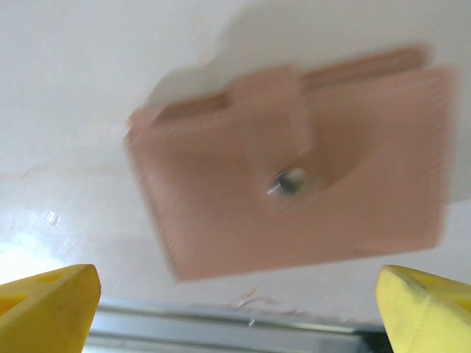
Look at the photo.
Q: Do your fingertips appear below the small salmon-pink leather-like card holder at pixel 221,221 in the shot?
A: yes
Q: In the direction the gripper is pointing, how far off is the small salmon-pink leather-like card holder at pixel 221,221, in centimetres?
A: 1.9cm
